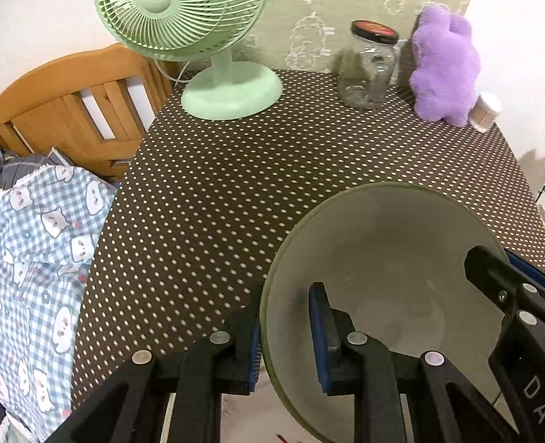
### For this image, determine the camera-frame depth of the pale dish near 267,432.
Approx. 0.152 metres

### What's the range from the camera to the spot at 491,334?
Approx. 0.086 metres

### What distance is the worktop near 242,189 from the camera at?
Approx. 0.294 metres

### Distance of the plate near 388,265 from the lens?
Approx. 0.133 metres

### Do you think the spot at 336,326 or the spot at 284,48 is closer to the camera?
The spot at 336,326

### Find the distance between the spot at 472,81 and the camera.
Approx. 0.290 metres

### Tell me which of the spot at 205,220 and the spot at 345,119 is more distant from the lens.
The spot at 345,119

